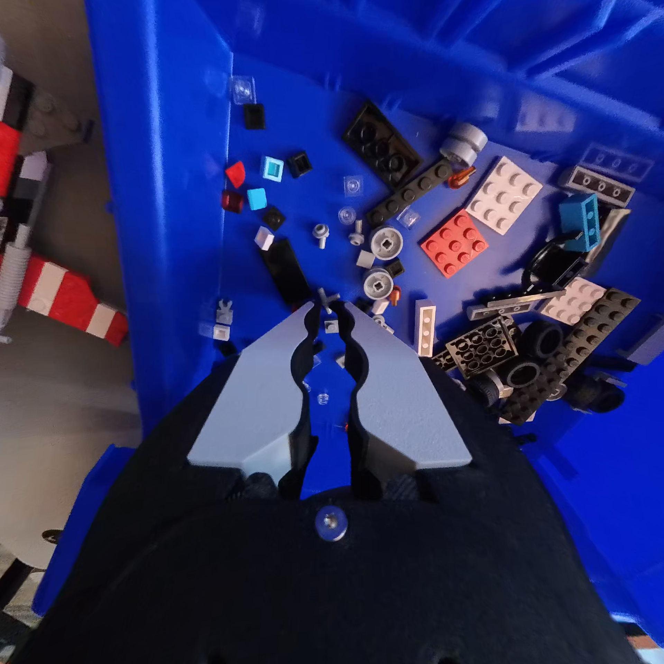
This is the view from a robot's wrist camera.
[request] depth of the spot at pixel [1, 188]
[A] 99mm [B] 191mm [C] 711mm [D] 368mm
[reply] A
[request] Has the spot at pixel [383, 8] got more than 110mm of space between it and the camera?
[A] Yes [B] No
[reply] B
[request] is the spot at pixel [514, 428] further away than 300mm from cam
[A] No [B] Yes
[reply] A
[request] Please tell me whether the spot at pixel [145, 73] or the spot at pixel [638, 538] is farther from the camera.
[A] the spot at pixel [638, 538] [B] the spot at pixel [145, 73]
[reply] A
